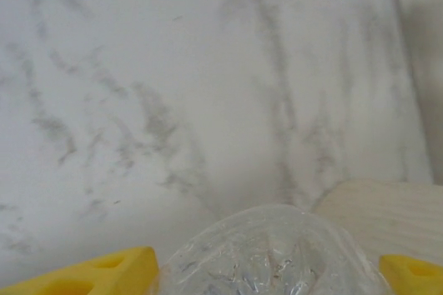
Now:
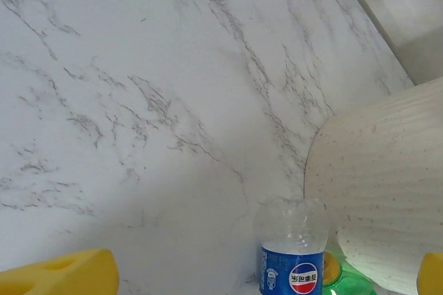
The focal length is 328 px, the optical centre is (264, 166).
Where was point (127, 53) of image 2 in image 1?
[142, 55]
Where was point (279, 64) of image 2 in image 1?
[311, 111]
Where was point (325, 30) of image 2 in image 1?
[368, 85]
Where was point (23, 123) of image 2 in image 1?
out of view
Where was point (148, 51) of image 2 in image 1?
[169, 59]
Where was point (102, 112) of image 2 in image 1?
[84, 121]
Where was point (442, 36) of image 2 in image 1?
out of view
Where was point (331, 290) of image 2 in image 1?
out of view
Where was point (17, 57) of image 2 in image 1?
out of view
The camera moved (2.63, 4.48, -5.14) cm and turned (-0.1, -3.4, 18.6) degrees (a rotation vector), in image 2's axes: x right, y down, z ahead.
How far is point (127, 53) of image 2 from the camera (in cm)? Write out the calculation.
Same point in image 1: (142, 55)
Lens distortion: small
Corrected for the turn = (142, 55) rotated by (0.1, 3.4, -18.6) degrees = (135, 98)
Disparity in y = 98 - 53 = 45 px
Pixels from centre = 98 - 166 = -68 px
Depth = (focal length * move down - pixels from centre * move ahead) / disparity = (328 * 4.48 - (-68) * (-5.14)) / 45 = (1469.44 - 349.52) / 45 = 1119.92 / 45 = 24.9 cm
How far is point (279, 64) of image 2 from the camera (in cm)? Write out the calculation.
Same point in image 1: (311, 111)
Lens distortion: small
Corrected for the turn = (311, 111) rotated by (0.1, 3.4, -18.6) degrees = (310, 95)
Disparity in x = 310 - 279 = 31 px
Pixels from centre = 310 - 264 = 46 px
Depth = (focal length * move right - pixels from centre * move ahead) / disparity = (328 * 2.63 - 46 * (-5.14)) / 31 = (862.64 - (-236.44)) / 31 = 1099.08 / 31 = 35.5 cm
